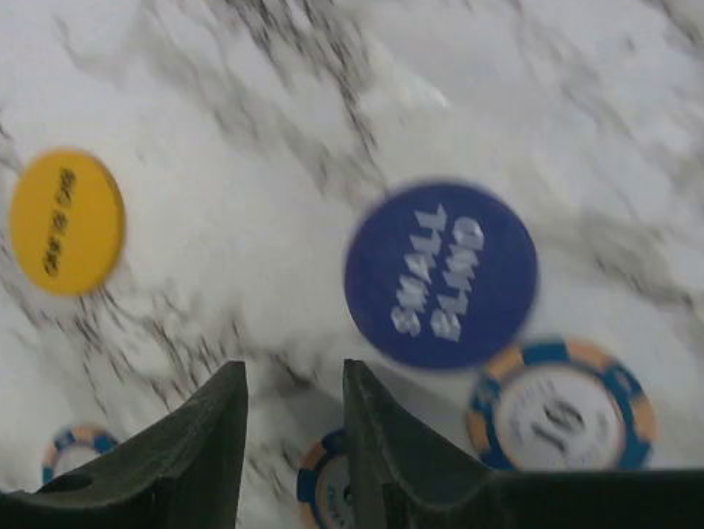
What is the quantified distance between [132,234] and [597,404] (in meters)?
0.138

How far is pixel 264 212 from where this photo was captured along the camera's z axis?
0.159 meters

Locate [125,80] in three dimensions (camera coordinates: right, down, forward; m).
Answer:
(-0.070, -0.056, 0.174)

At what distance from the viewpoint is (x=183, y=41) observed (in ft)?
0.548

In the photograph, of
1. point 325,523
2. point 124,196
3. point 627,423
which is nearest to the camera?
point 627,423

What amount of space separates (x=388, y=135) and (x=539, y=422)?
3.12 inches

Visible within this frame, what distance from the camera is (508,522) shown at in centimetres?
3.2

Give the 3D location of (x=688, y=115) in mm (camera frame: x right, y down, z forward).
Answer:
(71, -31, 126)

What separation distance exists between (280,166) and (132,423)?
9.5 cm

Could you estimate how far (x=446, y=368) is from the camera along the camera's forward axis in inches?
5.57

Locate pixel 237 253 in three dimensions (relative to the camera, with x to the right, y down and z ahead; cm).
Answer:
(-3.3, -0.3, 16.3)

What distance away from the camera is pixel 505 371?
138mm

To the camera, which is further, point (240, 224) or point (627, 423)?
point (240, 224)

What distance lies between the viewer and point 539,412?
0.136m

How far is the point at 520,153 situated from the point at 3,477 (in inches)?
8.12

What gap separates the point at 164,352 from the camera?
17.2 centimetres

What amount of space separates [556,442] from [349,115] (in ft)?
0.314

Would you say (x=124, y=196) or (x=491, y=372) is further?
(x=124, y=196)

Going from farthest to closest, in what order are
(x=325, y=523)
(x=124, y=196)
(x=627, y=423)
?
(x=124, y=196), (x=325, y=523), (x=627, y=423)

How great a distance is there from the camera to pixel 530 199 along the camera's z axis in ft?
0.448

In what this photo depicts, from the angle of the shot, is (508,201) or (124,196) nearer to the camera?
(508,201)

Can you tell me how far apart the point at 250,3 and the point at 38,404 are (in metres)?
0.149

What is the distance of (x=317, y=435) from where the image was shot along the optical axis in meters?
0.155
